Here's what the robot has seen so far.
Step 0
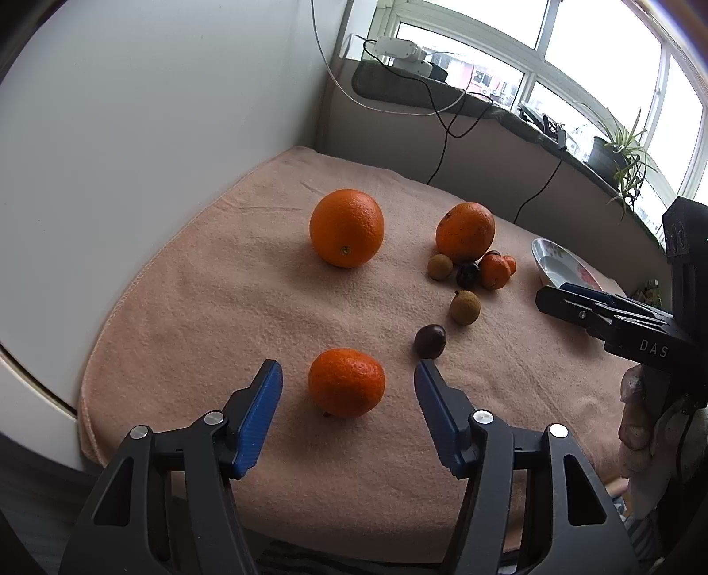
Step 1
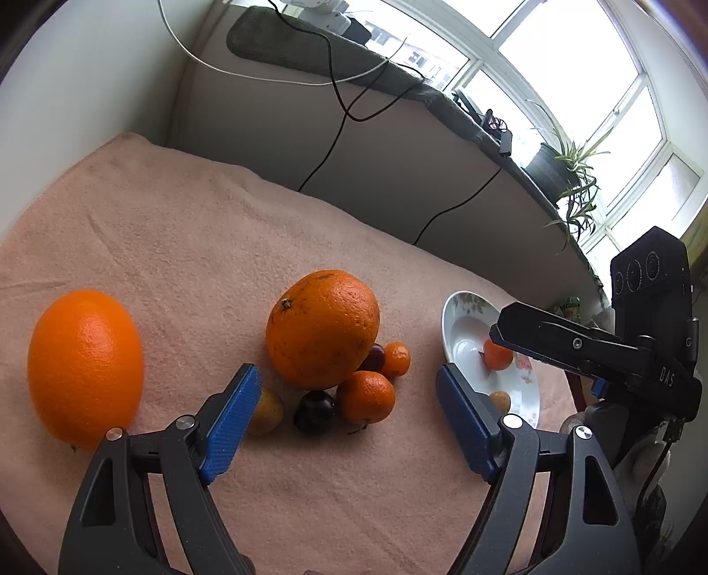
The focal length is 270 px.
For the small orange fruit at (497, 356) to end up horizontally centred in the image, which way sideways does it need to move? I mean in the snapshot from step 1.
Left
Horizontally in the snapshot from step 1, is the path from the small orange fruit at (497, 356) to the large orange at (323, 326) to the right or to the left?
Left
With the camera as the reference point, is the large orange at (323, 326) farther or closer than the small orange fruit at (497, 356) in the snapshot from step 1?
Closer
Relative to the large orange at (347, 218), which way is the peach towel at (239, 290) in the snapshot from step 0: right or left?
Left
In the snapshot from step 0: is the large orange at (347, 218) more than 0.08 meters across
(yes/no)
No
